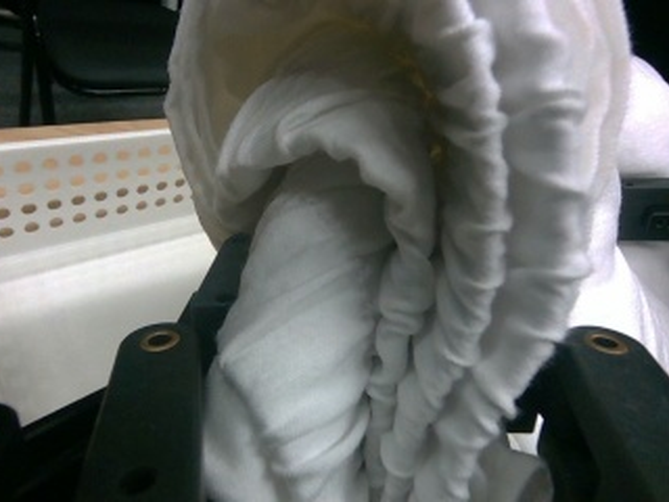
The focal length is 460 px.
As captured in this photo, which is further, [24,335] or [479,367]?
[24,335]

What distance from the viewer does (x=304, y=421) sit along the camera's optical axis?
70 millimetres

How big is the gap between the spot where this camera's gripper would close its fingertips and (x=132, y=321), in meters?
0.230

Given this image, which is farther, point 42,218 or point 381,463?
point 42,218

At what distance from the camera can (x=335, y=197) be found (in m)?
0.072

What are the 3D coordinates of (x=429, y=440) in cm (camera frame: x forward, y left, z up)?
(7.4, -1.5, -3.1)

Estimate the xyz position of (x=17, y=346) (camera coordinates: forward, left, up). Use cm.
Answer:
(25.6, 18.6, -5.6)

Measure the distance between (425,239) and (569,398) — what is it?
0.030 metres

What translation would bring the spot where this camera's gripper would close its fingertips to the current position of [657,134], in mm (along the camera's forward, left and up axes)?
(60, -116, 51)

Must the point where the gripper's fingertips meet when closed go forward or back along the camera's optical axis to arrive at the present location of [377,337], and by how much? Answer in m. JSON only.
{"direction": "back", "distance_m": 0.040}

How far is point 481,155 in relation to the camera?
0.189 ft

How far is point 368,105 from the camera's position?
0.066 meters

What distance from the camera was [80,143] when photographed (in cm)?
27.9

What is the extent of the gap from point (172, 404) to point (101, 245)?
30.8cm

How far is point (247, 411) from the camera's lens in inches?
2.71

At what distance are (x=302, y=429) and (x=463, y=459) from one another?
0.025 m

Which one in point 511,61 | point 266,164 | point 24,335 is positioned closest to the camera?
point 511,61

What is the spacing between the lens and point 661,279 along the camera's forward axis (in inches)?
7.24

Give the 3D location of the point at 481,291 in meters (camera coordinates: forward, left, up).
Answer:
(0.063, -0.020, -0.006)

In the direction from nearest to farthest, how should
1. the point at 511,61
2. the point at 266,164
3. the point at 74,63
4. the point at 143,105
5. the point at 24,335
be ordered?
the point at 511,61 < the point at 266,164 < the point at 24,335 < the point at 74,63 < the point at 143,105

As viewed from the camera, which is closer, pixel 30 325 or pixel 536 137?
pixel 536 137

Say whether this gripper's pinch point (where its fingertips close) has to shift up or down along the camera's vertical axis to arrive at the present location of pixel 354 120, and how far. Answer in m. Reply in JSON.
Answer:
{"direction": "up", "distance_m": 0.026}

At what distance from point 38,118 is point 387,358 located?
1.357 m

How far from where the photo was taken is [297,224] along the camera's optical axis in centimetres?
7.2

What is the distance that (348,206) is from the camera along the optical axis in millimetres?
72

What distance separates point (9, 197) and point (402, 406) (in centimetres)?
29.3

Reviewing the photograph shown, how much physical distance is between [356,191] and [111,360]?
9.99 inches
